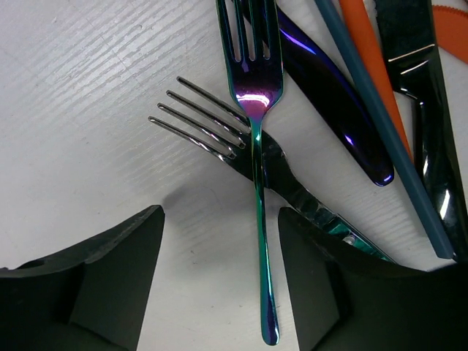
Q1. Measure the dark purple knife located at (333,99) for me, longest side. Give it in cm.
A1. 8.5 centimetres, roughly.

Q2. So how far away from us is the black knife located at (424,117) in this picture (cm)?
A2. Somewhere near 12.1 centimetres.

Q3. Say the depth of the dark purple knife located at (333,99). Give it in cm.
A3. Maybe 12.1 centimetres.

